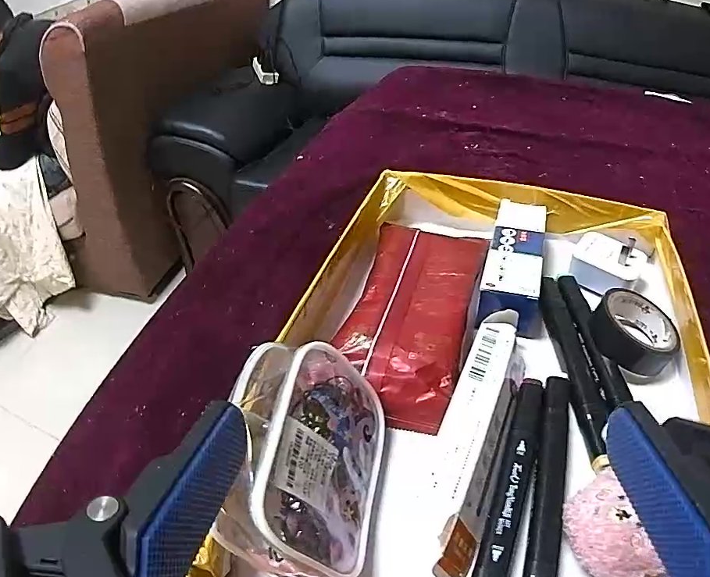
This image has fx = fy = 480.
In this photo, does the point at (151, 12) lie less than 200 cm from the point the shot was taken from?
Yes.

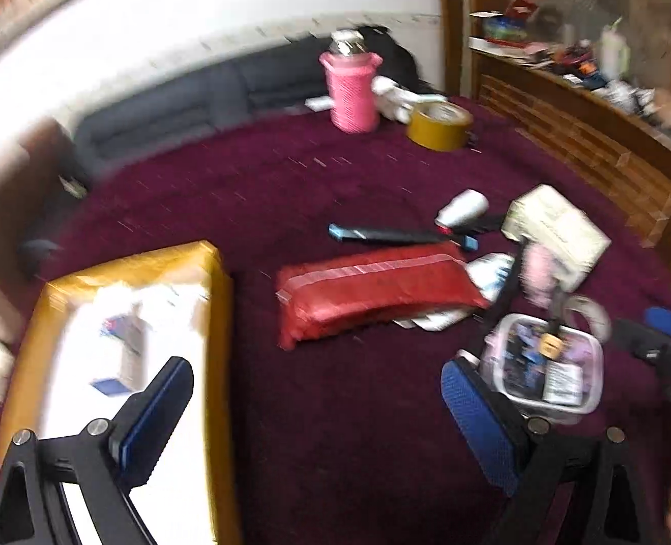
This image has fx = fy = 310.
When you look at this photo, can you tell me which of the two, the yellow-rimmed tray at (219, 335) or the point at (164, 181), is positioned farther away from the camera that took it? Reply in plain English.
the point at (164, 181)

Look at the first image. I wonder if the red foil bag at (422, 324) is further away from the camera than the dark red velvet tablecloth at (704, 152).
No.

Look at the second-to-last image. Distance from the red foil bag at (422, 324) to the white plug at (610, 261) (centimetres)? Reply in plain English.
Looks like 14.0 cm.

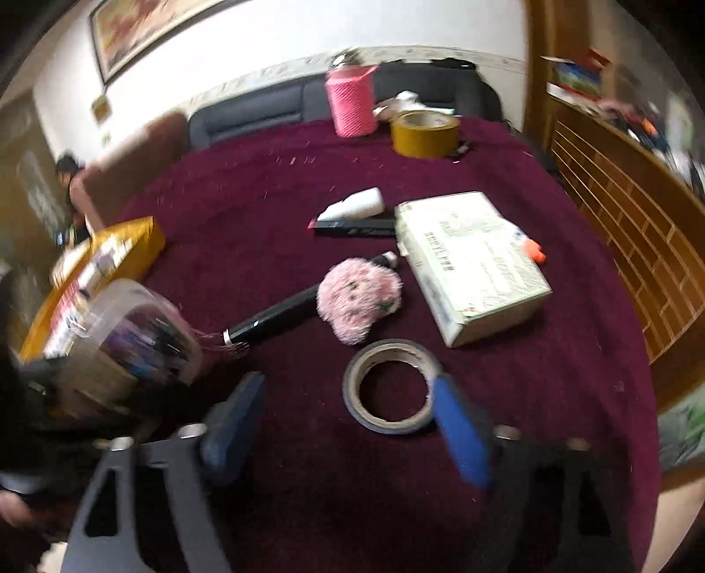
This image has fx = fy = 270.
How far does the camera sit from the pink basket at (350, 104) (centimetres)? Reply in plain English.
Somewhere near 38.4 cm.

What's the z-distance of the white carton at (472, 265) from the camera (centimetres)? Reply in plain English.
15.4 cm, roughly.

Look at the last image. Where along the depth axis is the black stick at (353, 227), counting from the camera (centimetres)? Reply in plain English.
24.7 cm.

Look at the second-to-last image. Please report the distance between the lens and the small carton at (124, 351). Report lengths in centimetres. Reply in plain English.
The small carton at (124, 351) sits about 21.1 cm away.

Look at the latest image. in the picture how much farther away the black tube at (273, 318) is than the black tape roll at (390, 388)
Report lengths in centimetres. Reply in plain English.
Close to 3.1 cm.

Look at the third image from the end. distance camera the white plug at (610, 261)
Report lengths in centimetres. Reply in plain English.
About 28.8 cm from the camera.

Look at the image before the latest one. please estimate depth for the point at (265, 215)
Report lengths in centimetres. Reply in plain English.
Its depth is about 36.8 cm.

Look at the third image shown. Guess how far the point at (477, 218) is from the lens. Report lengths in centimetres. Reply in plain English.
It's roughly 17.3 cm from the lens.

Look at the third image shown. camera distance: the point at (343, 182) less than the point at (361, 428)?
No.

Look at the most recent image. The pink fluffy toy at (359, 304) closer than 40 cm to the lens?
Yes.

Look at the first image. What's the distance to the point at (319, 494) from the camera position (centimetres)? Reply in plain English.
Close to 17.2 cm.

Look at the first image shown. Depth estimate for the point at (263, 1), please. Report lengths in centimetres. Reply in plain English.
156.8 cm from the camera.

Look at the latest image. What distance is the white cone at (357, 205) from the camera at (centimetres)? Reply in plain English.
It's roughly 25.1 cm from the lens.

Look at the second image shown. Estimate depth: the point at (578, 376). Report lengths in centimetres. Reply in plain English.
About 16.6 cm from the camera.

